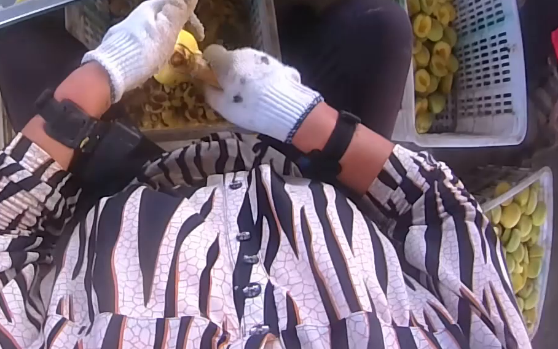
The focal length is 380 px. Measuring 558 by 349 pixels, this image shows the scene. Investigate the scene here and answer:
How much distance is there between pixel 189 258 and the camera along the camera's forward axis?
0.827 feet

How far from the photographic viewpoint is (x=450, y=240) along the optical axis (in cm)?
33.3

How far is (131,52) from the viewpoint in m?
0.302

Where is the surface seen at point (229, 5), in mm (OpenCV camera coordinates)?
(-99, -382, 795)

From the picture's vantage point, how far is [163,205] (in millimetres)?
301

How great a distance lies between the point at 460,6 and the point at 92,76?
3.319 feet

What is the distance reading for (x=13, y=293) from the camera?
0.702 ft

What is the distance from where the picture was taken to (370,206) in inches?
15.36

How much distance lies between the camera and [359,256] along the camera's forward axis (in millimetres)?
284

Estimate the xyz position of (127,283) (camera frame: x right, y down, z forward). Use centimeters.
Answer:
(-9.6, 7.7, 23.3)

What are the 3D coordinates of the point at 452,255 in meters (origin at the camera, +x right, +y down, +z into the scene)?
(0.163, 0.078, 0.316)

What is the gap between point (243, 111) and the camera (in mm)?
372

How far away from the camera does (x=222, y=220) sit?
327 millimetres
